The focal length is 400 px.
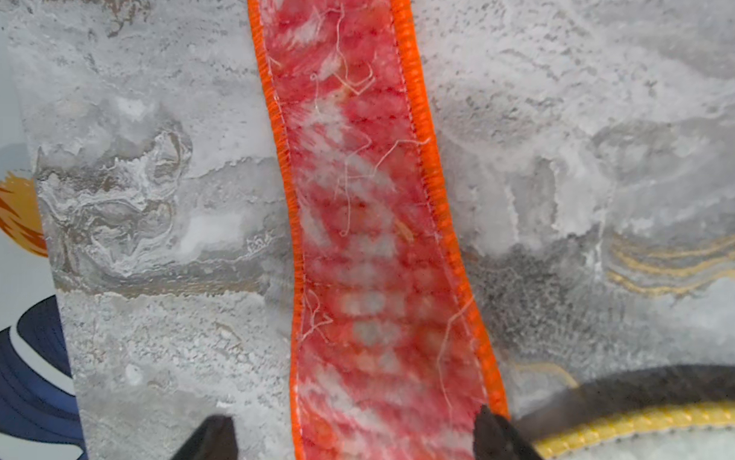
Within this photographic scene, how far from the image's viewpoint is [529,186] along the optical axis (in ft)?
0.391

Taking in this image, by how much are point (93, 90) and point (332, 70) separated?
126 millimetres

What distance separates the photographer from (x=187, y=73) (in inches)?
6.34

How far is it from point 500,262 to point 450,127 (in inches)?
1.65

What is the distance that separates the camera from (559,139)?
114 mm

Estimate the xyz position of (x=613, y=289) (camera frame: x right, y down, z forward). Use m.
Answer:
(0.068, 0.015, 0.115)

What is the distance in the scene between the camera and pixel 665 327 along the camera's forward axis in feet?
0.367

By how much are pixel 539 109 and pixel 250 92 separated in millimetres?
102

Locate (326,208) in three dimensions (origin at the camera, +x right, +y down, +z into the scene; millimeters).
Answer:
(-15, -8, 141)

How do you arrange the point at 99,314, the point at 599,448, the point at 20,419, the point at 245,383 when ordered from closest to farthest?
the point at 599,448 → the point at 245,383 → the point at 99,314 → the point at 20,419

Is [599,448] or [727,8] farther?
[599,448]

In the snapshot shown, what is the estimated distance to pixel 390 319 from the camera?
138 mm

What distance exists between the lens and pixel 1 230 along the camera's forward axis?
0.221 meters

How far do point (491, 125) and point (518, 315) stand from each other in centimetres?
5.4

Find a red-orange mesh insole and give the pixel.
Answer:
(351,149)

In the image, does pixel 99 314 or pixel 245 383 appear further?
pixel 99 314

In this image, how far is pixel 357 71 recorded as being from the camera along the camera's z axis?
12.9cm

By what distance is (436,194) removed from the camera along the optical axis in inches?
4.92
